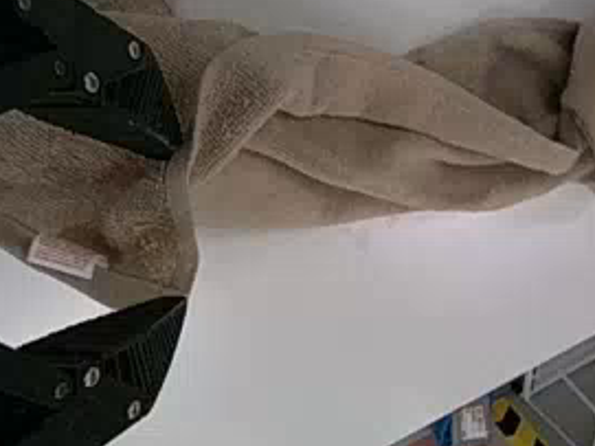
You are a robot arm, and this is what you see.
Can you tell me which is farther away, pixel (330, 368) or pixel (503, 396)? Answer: Pixel (503, 396).
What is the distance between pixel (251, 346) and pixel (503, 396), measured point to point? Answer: Approximately 85.4 inches.
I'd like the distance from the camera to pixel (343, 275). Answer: Approximately 15.5 inches.
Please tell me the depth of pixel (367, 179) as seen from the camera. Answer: Approximately 12.0 inches.
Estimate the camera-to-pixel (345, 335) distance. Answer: Approximately 17.0 inches.
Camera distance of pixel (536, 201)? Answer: Approximately 17.6 inches.
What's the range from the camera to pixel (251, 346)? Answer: Approximately 15.6 inches.
